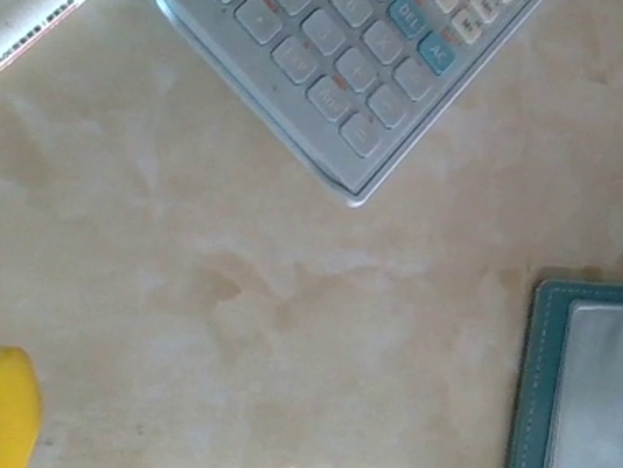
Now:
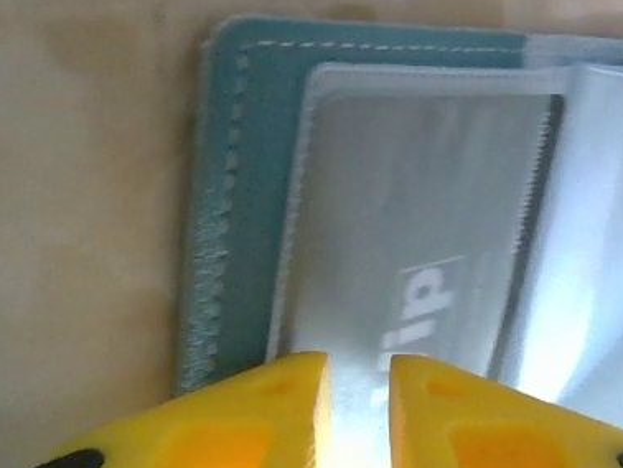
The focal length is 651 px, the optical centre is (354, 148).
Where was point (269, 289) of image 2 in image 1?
[560, 379]
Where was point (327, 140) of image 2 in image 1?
[585, 320]
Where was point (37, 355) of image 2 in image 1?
[480, 387]
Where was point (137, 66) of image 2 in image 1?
[522, 287]
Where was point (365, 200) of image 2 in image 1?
[599, 348]
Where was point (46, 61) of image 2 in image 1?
[500, 283]
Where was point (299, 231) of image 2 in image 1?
[573, 356]
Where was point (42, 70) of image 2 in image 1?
[498, 286]
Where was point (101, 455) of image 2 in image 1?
on the gripper
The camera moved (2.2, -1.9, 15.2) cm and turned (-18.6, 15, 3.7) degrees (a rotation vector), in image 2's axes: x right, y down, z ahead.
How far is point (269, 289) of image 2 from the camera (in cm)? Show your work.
In image 1: (560, 379)
Lens distortion: small
With the camera's turn undone = (560, 379) rotated by (18.6, -15, -3.7) degrees = (382, 146)
Shift in y = 146 - 289 = -143 px
Pixels from centre = 146 - 148 = -2 px
Depth = (focal length * move down - pixels from centre * move ahead) / shift = (651 * (-1.9) - (-2) * 15.2) / (-143) = (-1236.9 - (-30.4)) / (-143) = -1206.5 / (-143) = 8.4 cm
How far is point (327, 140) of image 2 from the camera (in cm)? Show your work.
In image 1: (585, 320)
Lens distortion: small
With the camera's turn undone = (585, 320) rotated by (18.6, -15, -3.7) degrees = (404, 92)
Shift in x = 404 - 327 = 77 px
Pixels from centre = 404 - 354 = 50 px
Depth = (focal length * move right - pixels from centre * move ahead) / shift = (651 * 2.2 - 50 * 15.2) / 77 = (1432.2 - 760) / 77 = 672.2 / 77 = 8.7 cm
